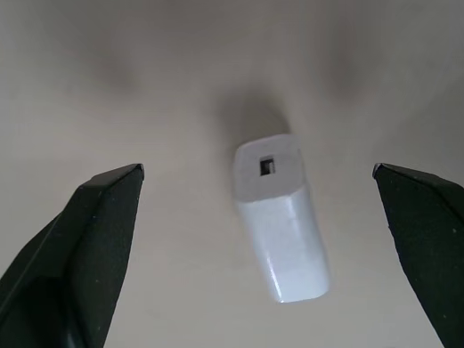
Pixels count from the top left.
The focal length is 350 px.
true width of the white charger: 20 millimeters
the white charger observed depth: 102 millimeters
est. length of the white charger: 55 millimeters
